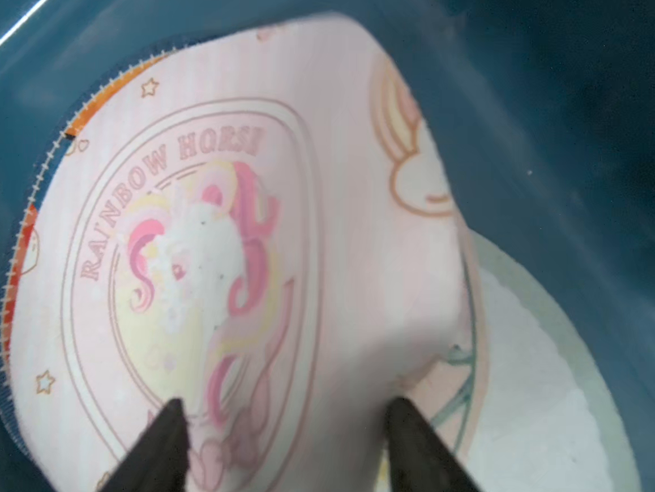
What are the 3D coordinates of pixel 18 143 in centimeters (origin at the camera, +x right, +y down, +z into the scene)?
(-15.3, -4.7, 17.0)

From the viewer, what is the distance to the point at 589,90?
0.115m

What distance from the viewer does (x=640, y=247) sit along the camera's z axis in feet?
0.407

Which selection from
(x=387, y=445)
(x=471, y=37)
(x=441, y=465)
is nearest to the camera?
(x=441, y=465)

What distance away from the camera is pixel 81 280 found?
145 millimetres

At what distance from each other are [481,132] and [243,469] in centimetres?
12.3

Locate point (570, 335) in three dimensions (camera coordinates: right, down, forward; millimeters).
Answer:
(73, 24, 127)

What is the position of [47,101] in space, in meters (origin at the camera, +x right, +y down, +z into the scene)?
(-0.136, -0.065, 0.167)

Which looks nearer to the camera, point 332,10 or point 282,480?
point 282,480

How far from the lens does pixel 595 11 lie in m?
0.100

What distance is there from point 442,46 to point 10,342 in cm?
20.3

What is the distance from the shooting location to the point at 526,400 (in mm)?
127

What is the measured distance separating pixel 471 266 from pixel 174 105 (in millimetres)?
121

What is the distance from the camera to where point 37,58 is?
0.167 metres

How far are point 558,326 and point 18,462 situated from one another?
0.646 feet

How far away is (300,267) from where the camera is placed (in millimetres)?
111

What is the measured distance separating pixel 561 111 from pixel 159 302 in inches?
5.71

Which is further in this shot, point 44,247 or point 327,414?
point 44,247

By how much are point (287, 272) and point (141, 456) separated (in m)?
0.055

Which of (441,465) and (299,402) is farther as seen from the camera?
(299,402)

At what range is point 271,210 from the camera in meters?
0.120

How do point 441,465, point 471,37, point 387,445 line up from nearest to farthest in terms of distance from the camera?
1. point 441,465
2. point 387,445
3. point 471,37

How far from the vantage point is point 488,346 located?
0.422ft
